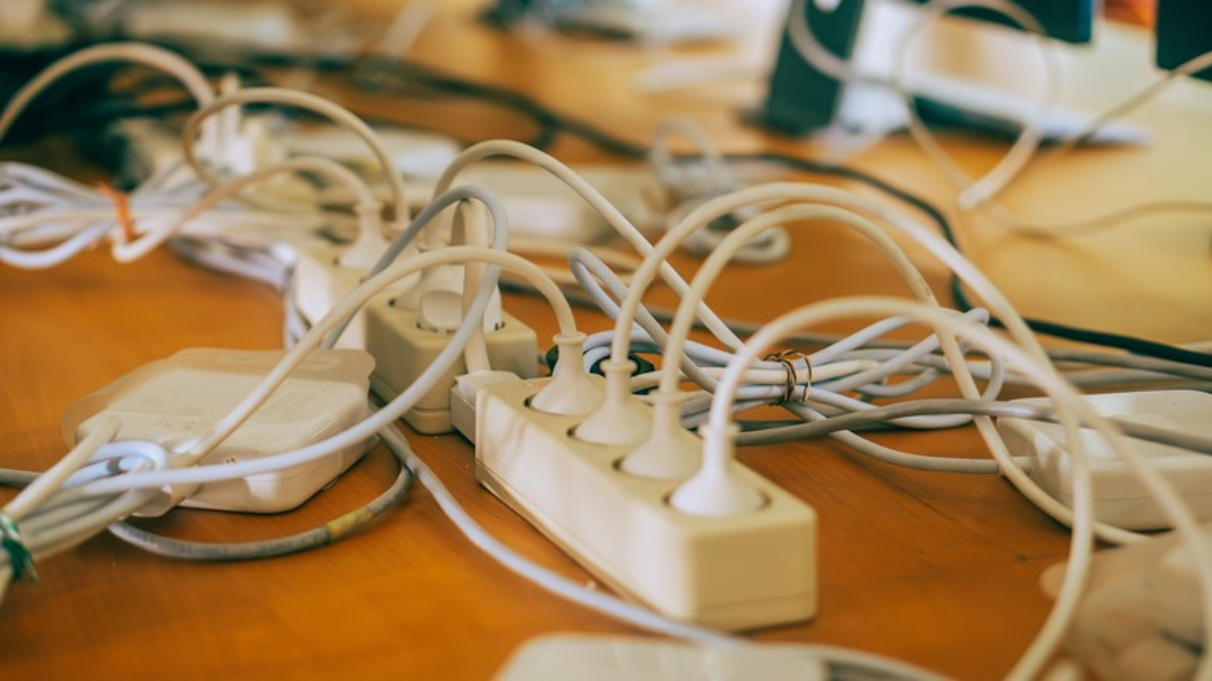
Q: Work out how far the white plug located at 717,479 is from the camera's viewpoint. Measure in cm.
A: roughly 79.5 cm
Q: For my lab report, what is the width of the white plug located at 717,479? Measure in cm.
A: roughly 3.5 cm
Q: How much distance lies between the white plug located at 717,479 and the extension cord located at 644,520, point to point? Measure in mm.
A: roughly 33 mm
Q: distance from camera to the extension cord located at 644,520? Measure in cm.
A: roughly 79.9 cm
